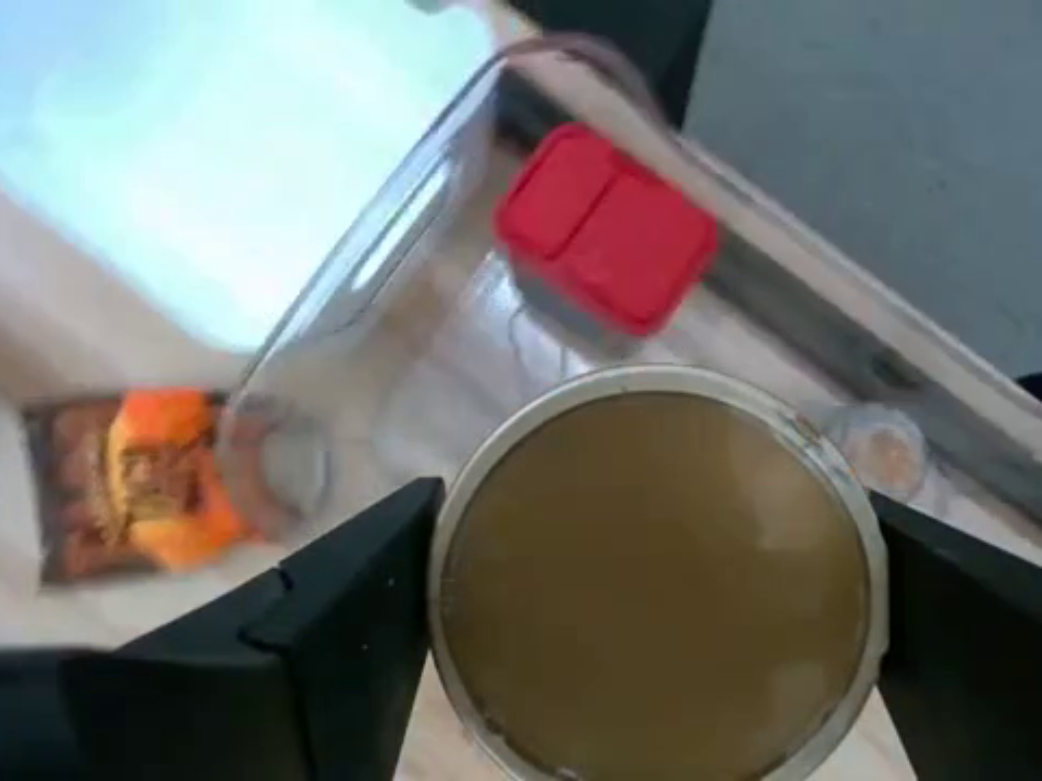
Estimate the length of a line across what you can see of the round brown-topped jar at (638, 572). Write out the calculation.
True size ≈ 5.7 cm
Opposite edges: (428, 572), (886, 572)
Size in the image = 886 - 428 = 458 px
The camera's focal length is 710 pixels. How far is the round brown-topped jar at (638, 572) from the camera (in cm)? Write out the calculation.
Distance from the camera = focal length · true size / size in the image = 710 · 5.7 / 458 = 8.8 cm
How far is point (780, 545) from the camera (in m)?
0.085
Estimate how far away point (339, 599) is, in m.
0.069
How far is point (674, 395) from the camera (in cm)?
8.6
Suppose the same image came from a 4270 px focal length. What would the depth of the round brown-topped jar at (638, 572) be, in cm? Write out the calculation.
Distance from the camera = focal length · true size / size in the image = 4270 · 5.7 / 458 = 53.1 cm
